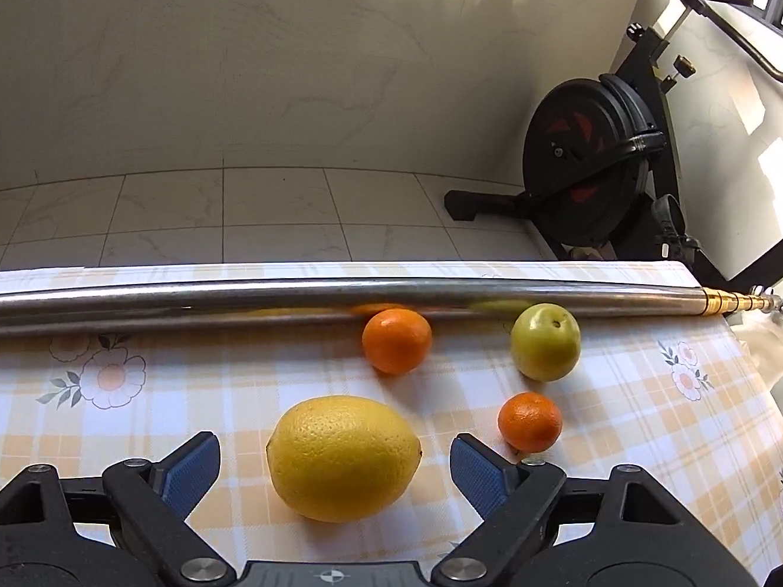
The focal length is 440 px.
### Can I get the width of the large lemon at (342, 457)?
0.063 m.

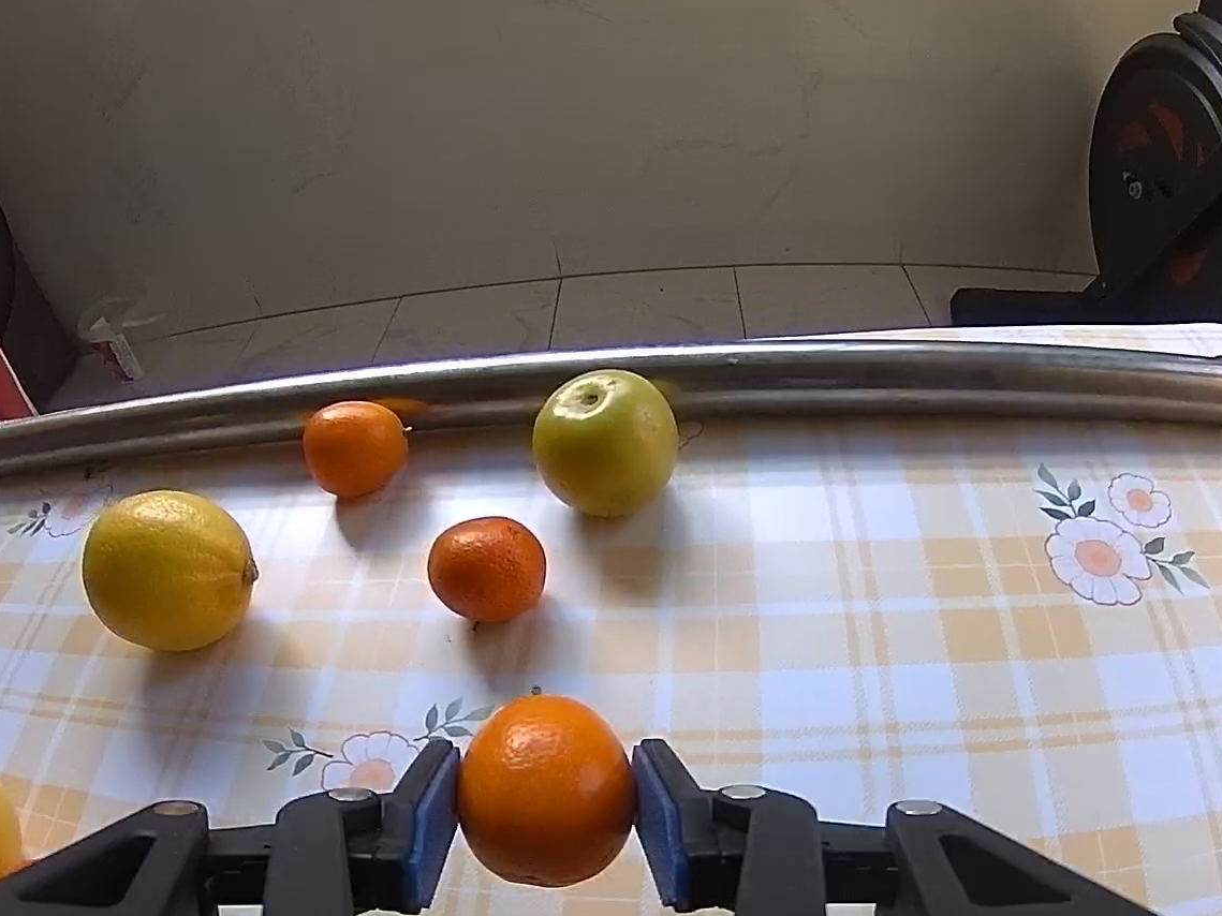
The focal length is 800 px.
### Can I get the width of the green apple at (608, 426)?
0.047 m.

